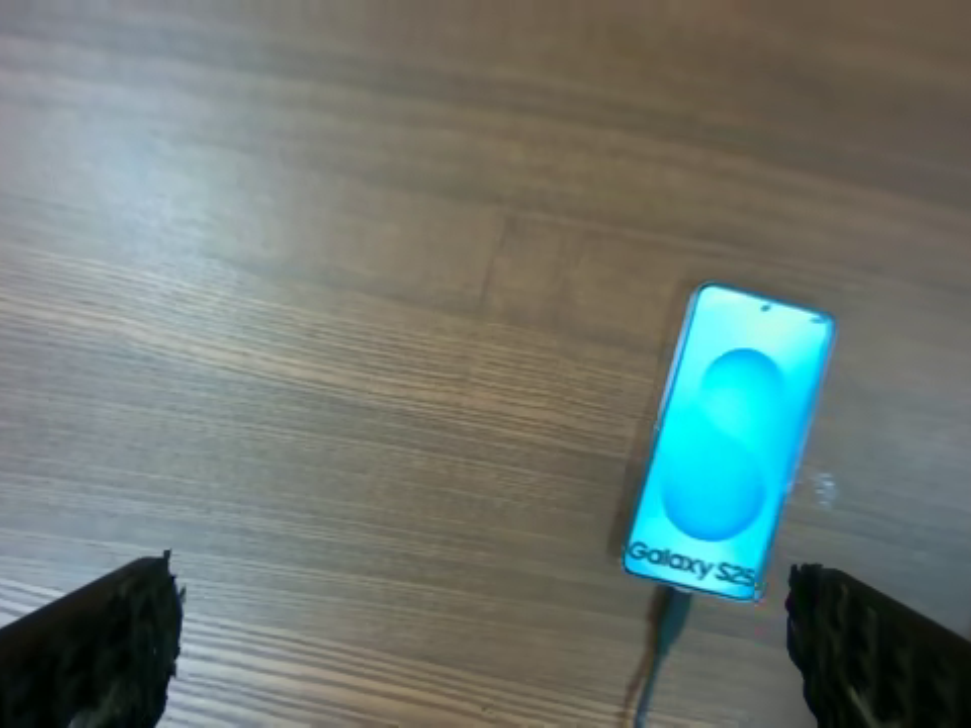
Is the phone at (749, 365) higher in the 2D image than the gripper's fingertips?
yep
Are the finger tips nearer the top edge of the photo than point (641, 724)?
yep
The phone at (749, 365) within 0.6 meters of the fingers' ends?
yep
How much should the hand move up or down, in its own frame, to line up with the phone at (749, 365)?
down by 0.065 meters
